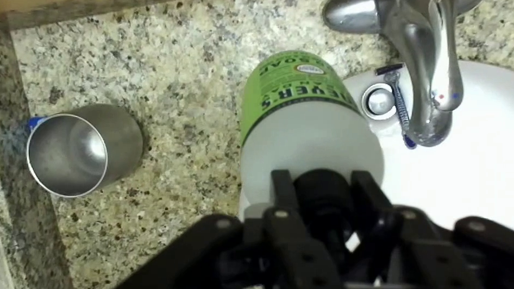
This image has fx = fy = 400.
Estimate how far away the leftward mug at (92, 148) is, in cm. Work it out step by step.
Physical span ≈ 11.6 cm
Opposite edges: (26, 164), (142, 137)
Span in pixels = √((142 − 26)² + (164 − 137)²) = 119 px
Depth = focal length × physical span / span in pixels = 400 × 11.6 / 119 = 39.0 cm
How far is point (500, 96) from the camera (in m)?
0.433
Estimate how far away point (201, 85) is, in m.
0.456
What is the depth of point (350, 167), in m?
0.172
